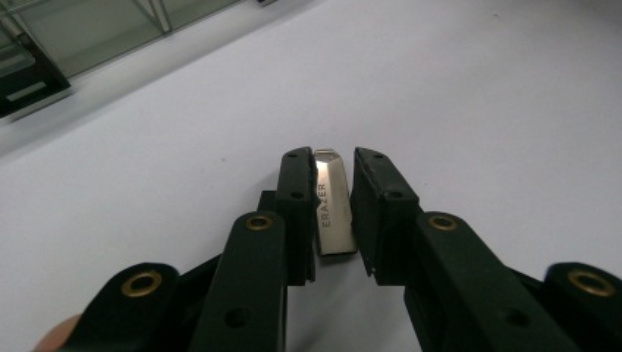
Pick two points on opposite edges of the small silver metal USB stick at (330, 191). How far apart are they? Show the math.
True span: about 3.3 cm
Edges: (326, 150), (338, 252)
Apparent span = sqrt((338 - 326)^2 + (252 - 150)^2) = 103 px
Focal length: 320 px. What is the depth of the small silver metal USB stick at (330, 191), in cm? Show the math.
Distance = focal length * true span / apparent span = 320 * 3.3 / 103 = 10.3 cm
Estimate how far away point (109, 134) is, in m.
0.122
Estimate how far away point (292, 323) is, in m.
0.095
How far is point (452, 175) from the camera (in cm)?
12.1
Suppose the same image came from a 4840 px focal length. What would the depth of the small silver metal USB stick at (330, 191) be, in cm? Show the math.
Distance = focal length * true span / apparent span = 4840 * 3.3 / 103 = 155.1 cm
